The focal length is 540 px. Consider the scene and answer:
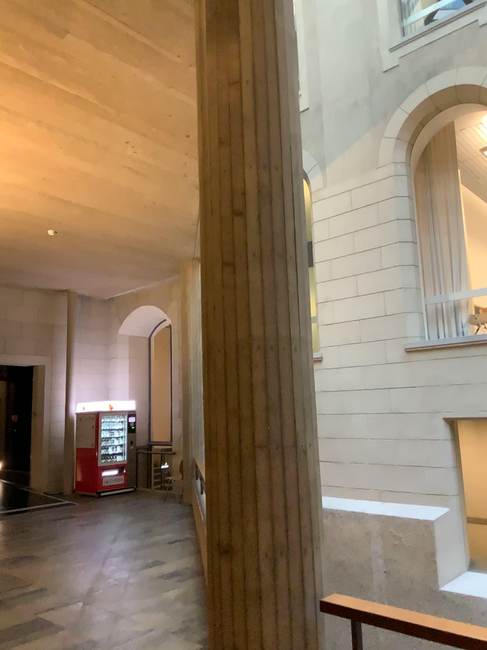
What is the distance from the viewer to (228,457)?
7.82 ft

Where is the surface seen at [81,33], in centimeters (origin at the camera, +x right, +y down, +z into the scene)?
(-129, -228, 432)

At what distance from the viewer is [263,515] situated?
2.27 m

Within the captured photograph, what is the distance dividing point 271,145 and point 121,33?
2600 mm

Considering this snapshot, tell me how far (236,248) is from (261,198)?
27cm

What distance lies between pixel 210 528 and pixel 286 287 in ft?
3.70

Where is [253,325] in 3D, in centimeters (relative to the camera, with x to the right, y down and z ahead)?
(5, 3, 240)

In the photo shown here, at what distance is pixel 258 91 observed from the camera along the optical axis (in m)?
2.62

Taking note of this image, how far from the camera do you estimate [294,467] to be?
7.60 ft

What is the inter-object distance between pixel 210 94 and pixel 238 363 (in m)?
1.35

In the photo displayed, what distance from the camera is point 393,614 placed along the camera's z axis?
1996 mm

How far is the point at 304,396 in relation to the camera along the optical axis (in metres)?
2.43

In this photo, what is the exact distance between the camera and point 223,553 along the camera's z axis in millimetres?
2332

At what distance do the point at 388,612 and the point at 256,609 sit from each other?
0.53 metres

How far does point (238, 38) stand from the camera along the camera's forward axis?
2662 mm

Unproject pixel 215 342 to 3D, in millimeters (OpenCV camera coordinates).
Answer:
(-122, 112, 2449)

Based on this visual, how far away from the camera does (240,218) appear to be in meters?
2.51
